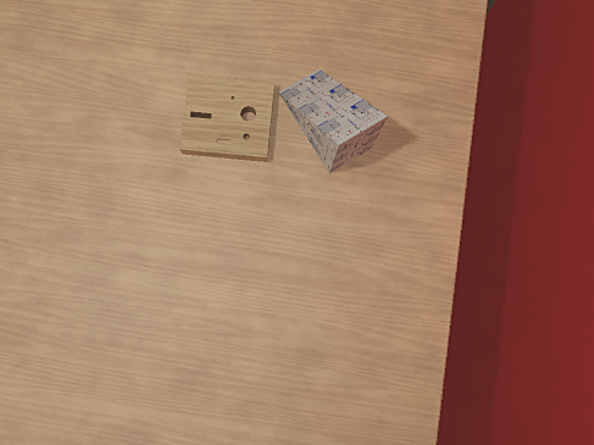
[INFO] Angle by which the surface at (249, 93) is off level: 0 deg
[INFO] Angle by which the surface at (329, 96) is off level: 51 deg
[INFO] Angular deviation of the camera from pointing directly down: 8 deg
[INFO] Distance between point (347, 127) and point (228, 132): 7 inches
